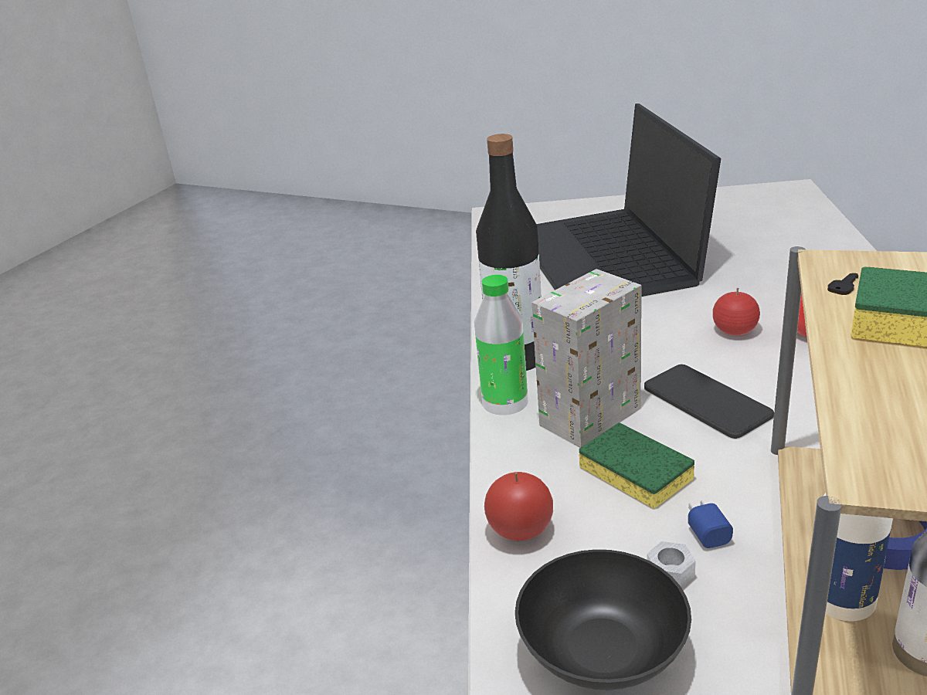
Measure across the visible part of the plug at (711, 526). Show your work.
True size ~ 4.3 cm
Opposite edges: (697, 506), (723, 544)
Size in pixels = sqrt((723 - 697)**2 + (544 - 506)**2) = 46 px
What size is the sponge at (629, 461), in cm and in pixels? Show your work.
True size ~ 11.1 cm
Opposite edges: (589, 441), (681, 488)
Size in pixels = sqrt((681 - 589)**2 + (488 - 441)**2) = 103 px
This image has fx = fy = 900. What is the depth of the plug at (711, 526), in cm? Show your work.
Distance = focal length * true size / size in pixels = 900 * 4.3 / 46 = 84.1 cm
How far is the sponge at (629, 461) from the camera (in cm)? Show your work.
Distance = focal length * true size / size in pixels = 900 * 11.1 / 103 = 97.0 cm
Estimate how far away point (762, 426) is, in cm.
102.8
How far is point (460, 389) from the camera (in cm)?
289.6
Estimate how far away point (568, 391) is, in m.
1.00
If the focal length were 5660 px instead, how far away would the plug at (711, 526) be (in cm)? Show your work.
Distance = focal length * true size / size in pixels = 5660 * 4.3 / 46 = 529.1 cm
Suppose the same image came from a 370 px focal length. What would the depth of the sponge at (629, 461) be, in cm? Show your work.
Distance = focal length * true size / size in pixels = 370 * 11.1 / 103 = 39.9 cm
